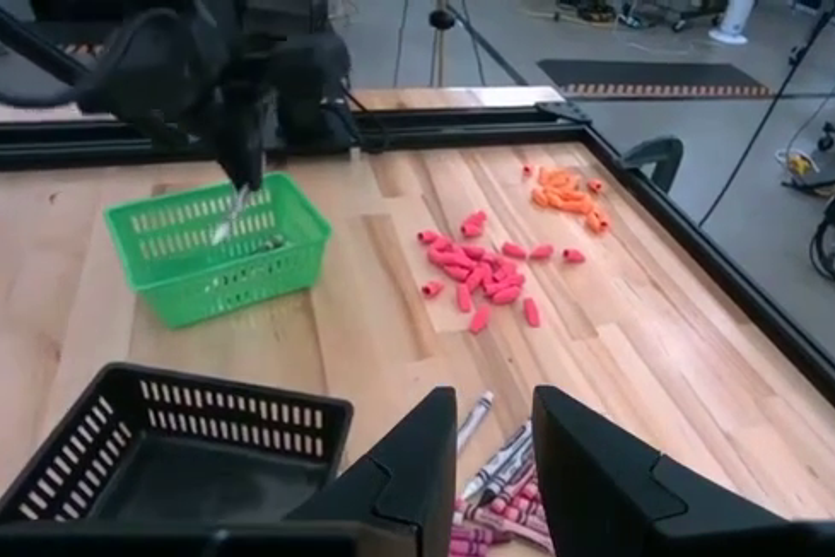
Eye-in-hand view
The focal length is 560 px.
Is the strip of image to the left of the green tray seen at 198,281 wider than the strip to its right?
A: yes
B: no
B: no
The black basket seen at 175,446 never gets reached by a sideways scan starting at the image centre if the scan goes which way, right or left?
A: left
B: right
B: right
